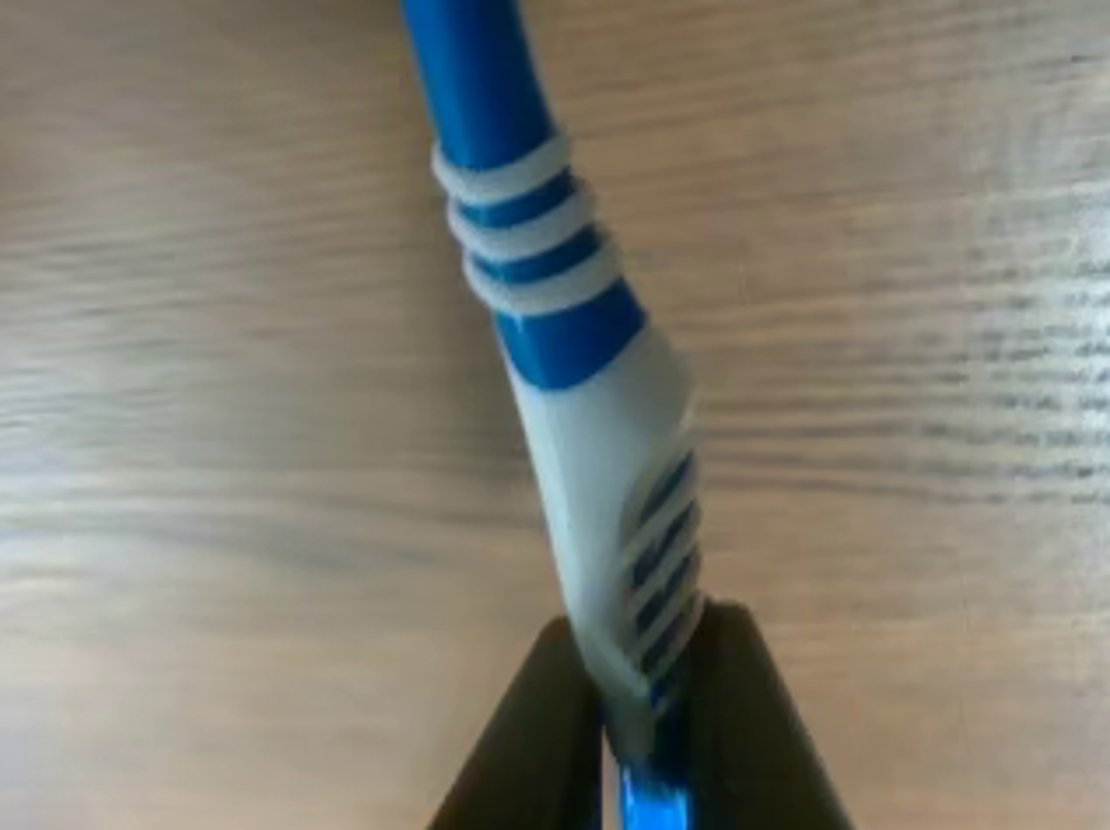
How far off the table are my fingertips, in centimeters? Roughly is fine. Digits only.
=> 6
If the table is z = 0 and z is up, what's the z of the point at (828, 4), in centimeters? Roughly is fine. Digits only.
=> 0
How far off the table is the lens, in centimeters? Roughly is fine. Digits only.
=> 12
